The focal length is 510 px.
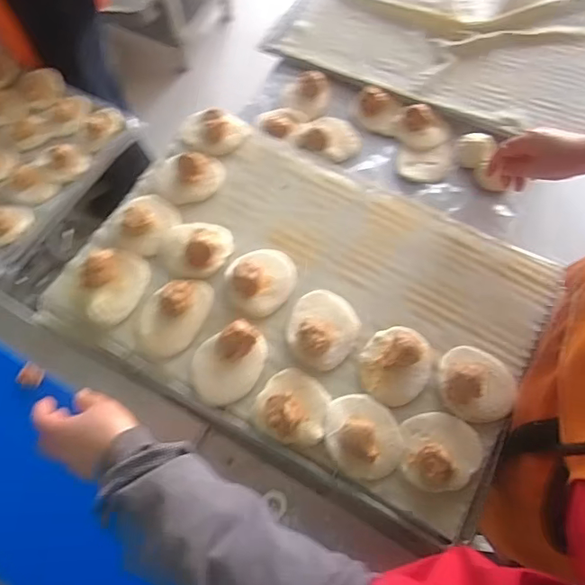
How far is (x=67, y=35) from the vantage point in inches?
42.91

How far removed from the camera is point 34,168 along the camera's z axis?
97.3cm

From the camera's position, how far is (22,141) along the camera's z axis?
100.8 centimetres

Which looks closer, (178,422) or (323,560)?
(323,560)

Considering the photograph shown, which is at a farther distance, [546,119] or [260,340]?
[546,119]

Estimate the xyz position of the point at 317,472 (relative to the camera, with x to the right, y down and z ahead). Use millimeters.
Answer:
(29, 212, 599)

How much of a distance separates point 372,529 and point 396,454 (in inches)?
3.49

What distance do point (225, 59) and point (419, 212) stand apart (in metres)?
1.700

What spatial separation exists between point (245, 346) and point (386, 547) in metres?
0.283

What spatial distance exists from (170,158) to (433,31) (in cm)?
55.2

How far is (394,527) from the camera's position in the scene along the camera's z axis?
57.7 cm

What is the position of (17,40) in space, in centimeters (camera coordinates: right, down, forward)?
(-56.8, -52.1, 105.0)

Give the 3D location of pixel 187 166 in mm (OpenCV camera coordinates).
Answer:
(-154, -186, 746)

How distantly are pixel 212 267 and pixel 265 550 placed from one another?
1.356 ft

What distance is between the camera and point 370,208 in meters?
0.741

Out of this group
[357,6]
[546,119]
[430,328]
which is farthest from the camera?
[357,6]

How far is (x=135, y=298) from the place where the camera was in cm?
68.4

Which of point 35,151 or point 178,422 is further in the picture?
point 35,151

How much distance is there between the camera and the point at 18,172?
97.5cm

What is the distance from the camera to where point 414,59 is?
91.3 cm

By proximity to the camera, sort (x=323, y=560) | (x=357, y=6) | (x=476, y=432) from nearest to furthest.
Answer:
(x=323, y=560) → (x=476, y=432) → (x=357, y=6)

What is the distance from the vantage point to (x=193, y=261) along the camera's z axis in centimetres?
67.8

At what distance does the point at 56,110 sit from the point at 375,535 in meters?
0.968
